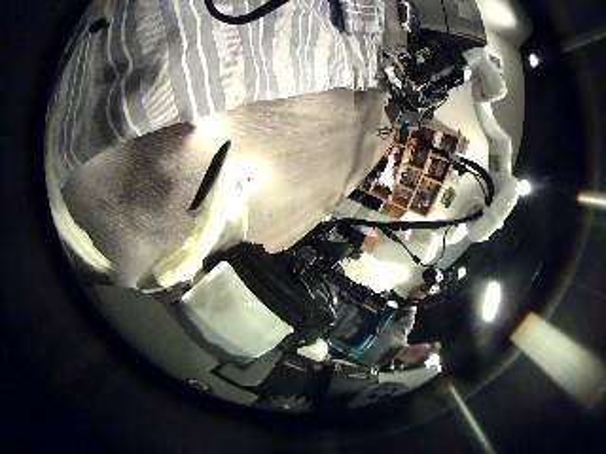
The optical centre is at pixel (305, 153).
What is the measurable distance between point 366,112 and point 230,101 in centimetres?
35.4

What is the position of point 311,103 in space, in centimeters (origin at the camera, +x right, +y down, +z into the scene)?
(0.9, -7.4, 20.5)

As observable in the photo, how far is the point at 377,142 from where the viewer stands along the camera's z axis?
0.544m

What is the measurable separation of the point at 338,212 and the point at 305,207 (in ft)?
0.973

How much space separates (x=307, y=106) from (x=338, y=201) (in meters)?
0.309

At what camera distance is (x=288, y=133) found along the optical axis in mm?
192

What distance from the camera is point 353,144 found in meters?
0.359

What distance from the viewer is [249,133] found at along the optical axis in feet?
0.491

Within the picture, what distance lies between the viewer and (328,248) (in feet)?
1.656

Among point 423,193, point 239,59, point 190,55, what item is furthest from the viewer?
point 423,193

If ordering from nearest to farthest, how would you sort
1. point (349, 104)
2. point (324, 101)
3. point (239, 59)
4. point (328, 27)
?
point (239, 59) < point (328, 27) < point (324, 101) < point (349, 104)

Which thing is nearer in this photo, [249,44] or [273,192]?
[249,44]

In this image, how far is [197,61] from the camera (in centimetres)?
7.8

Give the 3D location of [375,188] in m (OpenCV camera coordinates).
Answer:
(1.420, 0.709, 2.665)

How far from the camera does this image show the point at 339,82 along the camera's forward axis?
0.700ft

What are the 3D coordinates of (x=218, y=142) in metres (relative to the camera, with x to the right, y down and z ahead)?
(-0.085, -0.010, 0.127)

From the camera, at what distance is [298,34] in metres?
0.133

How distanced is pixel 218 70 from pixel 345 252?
61.9 cm

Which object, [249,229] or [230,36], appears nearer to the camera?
[230,36]

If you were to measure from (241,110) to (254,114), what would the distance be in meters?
0.016

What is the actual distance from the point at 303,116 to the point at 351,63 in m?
0.136

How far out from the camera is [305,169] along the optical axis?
0.244m
